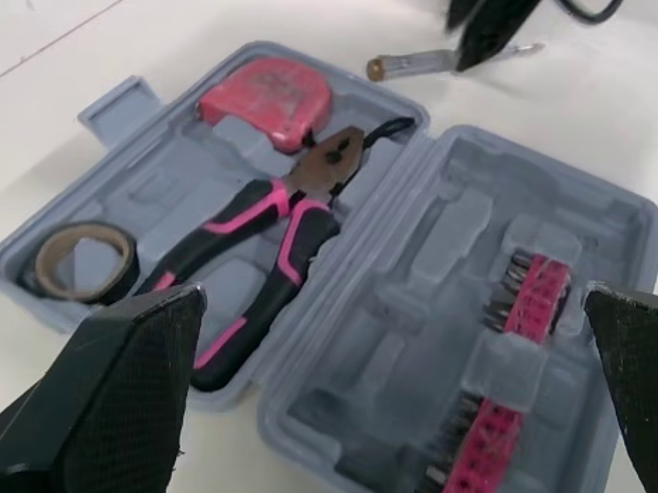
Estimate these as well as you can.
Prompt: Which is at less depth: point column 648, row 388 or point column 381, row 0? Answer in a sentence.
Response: Of point column 648, row 388 and point column 381, row 0, the one in front from the camera's view is point column 648, row 388.

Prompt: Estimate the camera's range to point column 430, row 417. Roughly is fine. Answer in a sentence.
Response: Looking through the camera, point column 430, row 417 is about 0.21 m away.

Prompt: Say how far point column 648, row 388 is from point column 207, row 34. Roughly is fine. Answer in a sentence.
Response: The segment joining point column 648, row 388 and point column 207, row 34 has a length of 0.35 m.

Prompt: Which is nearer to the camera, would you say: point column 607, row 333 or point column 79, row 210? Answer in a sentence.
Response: From the camera's viewpoint, the closer of point column 607, row 333 and point column 79, row 210 is point column 607, row 333.

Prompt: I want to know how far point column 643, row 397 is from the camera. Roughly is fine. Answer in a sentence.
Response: The distance between the lens and point column 643, row 397 is 0.08 m.

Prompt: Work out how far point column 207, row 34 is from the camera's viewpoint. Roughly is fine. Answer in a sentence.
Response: Relative to the camera, point column 207, row 34 sits at a depth of 0.36 m.

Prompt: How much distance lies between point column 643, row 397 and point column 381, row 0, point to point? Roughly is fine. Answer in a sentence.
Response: Point column 381, row 0 lies at a distance from point column 643, row 397 of about 0.38 m.

